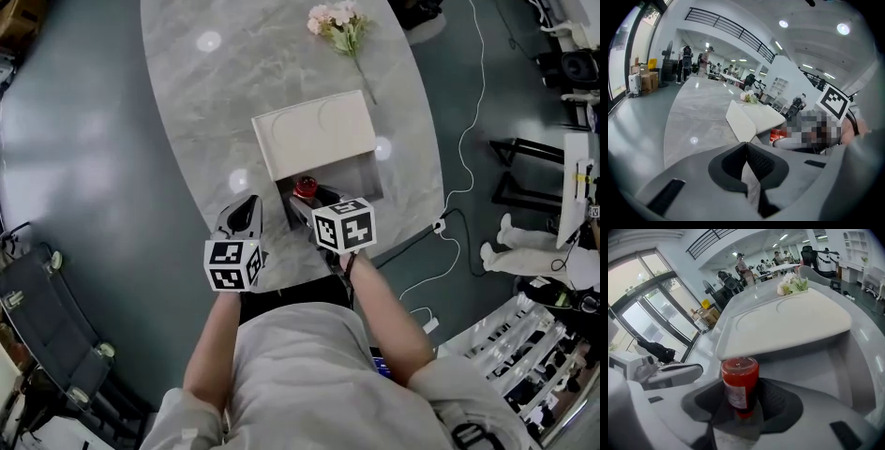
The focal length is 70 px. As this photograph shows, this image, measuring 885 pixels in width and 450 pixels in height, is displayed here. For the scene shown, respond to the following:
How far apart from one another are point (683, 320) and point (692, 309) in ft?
1.606

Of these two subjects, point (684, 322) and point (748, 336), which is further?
point (684, 322)

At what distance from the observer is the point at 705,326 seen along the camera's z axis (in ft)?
7.401

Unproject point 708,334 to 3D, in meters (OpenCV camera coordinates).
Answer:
(-1.240, -0.186, 2.295)

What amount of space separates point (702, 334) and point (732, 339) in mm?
2854

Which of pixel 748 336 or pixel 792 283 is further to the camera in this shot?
pixel 792 283

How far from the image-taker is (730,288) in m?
2.118

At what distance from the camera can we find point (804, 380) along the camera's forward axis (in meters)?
0.118

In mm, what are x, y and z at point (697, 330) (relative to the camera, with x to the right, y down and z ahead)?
(-1889, -373, 2517)

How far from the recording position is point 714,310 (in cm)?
240.3

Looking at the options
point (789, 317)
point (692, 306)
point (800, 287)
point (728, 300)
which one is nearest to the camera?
point (789, 317)

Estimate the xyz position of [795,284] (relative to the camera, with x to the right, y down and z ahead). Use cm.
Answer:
(20.4, -22.8, 24.4)

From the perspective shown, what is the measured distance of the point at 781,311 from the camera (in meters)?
0.145

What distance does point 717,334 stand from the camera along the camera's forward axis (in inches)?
14.11

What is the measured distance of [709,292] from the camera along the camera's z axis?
2157 millimetres

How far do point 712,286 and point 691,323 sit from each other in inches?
71.95

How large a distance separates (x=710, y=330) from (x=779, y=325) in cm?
260.0

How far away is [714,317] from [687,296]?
1629mm

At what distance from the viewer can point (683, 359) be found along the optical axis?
189.2 cm

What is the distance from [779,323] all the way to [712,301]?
152.07 inches

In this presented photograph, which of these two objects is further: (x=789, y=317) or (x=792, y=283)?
(x=792, y=283)

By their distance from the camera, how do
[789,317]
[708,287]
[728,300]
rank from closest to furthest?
[789,317] → [708,287] → [728,300]

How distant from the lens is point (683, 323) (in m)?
2.048
